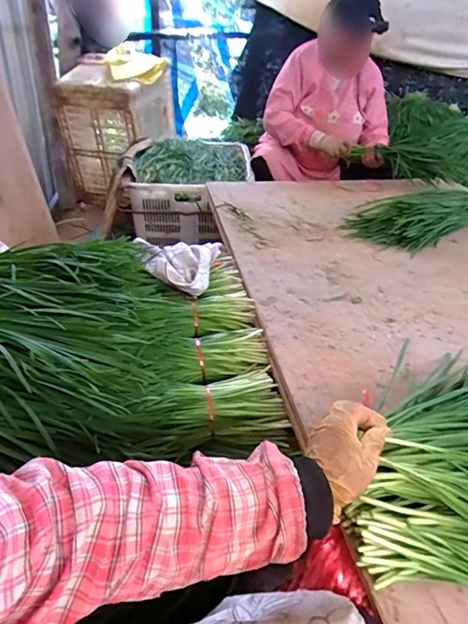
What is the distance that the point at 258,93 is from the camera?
7.368 ft

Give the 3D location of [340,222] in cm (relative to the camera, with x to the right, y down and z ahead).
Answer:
(29.7, -25.1, 120.9)

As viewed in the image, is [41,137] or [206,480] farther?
[41,137]

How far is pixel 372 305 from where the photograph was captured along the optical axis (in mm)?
853

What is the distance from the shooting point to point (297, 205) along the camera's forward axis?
1310 mm

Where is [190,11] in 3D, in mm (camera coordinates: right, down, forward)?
(-228, -1559, 2240)

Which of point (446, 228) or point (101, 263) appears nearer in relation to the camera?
point (101, 263)

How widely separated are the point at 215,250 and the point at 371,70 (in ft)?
3.659

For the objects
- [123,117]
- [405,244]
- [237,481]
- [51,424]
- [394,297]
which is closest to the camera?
[237,481]

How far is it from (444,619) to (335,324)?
0.466 m

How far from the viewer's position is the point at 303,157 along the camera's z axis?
1636mm

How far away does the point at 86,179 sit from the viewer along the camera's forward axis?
2222mm

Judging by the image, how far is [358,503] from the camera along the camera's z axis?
1.432 feet

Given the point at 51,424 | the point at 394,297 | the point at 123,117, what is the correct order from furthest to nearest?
the point at 123,117 → the point at 394,297 → the point at 51,424

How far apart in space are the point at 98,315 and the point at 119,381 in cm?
13.6

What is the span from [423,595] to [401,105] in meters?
2.117

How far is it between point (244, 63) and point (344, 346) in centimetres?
188.4

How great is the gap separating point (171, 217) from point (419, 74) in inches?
61.37

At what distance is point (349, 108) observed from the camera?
62.97 inches

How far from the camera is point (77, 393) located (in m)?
0.605

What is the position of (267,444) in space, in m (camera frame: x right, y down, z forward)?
(0.031, 0.124, 0.402)

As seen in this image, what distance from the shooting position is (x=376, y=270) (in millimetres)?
962

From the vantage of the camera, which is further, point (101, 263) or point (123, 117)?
point (123, 117)
